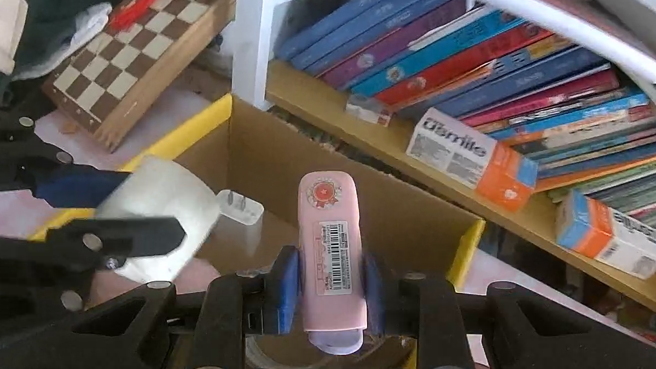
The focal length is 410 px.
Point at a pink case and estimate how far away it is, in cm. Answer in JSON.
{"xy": [334, 301], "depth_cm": 13.1}
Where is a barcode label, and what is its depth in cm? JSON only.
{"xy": [334, 259], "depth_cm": 13.9}
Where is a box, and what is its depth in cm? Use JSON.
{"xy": [598, 232], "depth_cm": 36.2}
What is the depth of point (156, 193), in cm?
15.7
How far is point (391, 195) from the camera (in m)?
0.315
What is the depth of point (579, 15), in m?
0.262
